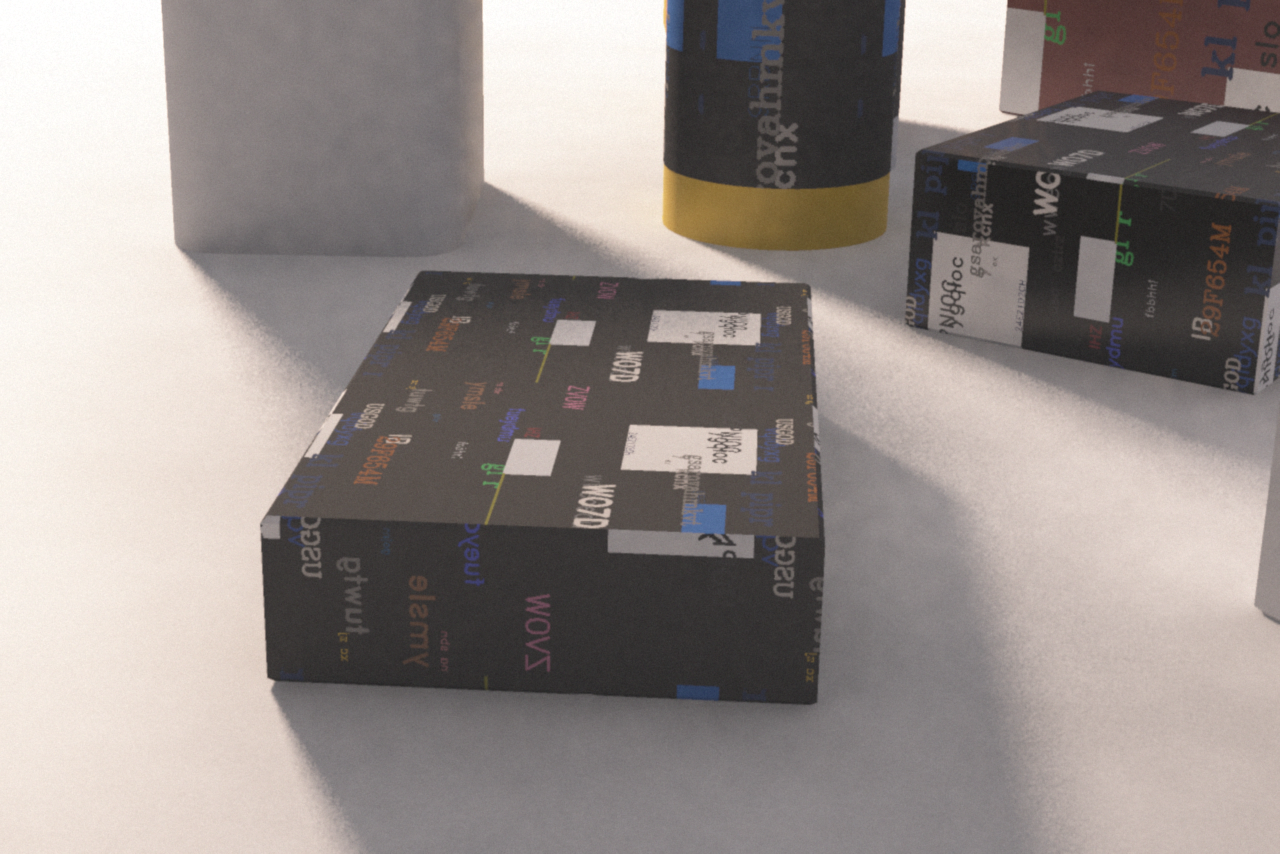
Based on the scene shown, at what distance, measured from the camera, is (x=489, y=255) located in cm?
48.7

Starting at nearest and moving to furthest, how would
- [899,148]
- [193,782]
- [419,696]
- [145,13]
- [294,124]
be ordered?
[193,782] → [419,696] → [294,124] → [899,148] → [145,13]

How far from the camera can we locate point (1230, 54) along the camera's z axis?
0.609 m

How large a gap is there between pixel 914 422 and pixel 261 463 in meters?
0.117

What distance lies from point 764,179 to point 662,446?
0.680 feet

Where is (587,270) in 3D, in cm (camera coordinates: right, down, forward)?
(-1.2, -3.6, 47.6)

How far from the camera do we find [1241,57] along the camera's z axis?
607 millimetres

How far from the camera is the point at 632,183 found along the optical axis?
56.2 cm

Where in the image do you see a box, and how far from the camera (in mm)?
(563,496), 275 mm

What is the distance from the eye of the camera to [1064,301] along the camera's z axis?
0.414m

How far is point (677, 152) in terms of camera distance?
19.81 inches

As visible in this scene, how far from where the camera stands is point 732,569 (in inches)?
10.41

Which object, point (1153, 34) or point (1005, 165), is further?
point (1153, 34)

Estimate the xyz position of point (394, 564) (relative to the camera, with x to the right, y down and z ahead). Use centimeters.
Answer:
(-3.2, 1.8, 26.7)

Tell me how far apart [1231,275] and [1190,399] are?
25mm

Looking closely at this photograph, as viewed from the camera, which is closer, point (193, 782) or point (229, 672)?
point (193, 782)

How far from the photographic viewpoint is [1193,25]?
61.5 cm

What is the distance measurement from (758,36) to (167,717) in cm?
26.5
